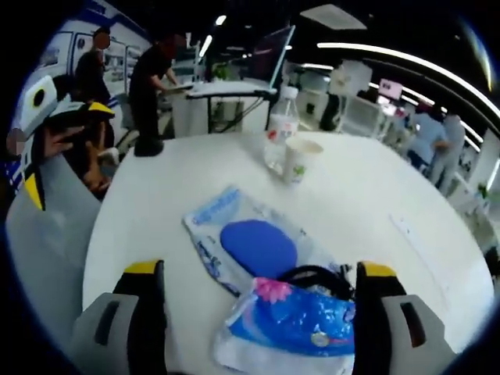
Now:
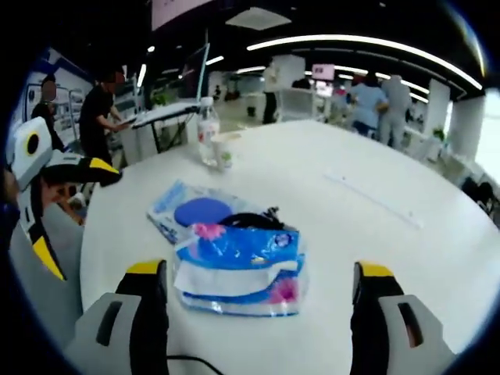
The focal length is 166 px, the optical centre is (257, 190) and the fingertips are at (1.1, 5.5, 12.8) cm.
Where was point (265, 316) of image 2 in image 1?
out of view
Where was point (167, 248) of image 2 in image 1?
[205, 281]
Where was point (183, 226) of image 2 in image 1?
[231, 256]
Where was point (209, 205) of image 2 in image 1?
[269, 235]
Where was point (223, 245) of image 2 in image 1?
[284, 312]
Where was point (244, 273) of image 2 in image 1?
[304, 360]
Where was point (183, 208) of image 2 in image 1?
[234, 229]
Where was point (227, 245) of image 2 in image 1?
[289, 313]
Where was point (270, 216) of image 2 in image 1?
[342, 278]
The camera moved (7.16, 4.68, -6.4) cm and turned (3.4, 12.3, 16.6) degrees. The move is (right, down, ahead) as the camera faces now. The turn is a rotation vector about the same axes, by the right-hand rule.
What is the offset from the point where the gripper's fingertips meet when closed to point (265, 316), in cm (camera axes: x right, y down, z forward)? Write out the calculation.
Same point in image 1: out of view, so can't triangulate
Depth by eye ≈ 14.3 cm
Right of the camera ≈ 0.8 cm
Down from the camera ≈ 13.6 cm
From the fingertips = (right, down, depth) - fingertips = (0.8, 13.6, 14.3) - (1.1, 5.5, 12.8) = (-0.3, 8.1, 1.5) cm
Would closing now pinch that exact spot? no
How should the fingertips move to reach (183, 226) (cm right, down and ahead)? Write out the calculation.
Same point in image 1: (231, 256)
Lens distortion: small
Without the rotation = (231, 256) rotated by (-3.4, -12.3, -16.6) degrees = (215, 281)
Parallax in y = 281 - 226 = 55 px
Pixels from centre = 281 - 190 = 91 px
Depth = (focal length * move down - pixels from centre * move ahead) / parallax = (166 * 4.68 - 91 * (-6.4)) / 55 = (776.88 - (-582.4)) / 55 = 1359.28 / 55 = 24.7 cm
Right of the camera ≈ -12.0 cm
Down from the camera ≈ 5.8 cm
From the fingertips = (right, down, depth) - fingertips = (-12.0, 5.8, 24.7) - (1.1, 5.5, 12.8) = (-13.1, 0.3, 11.9) cm
Would closing now pinch that exact spot? no
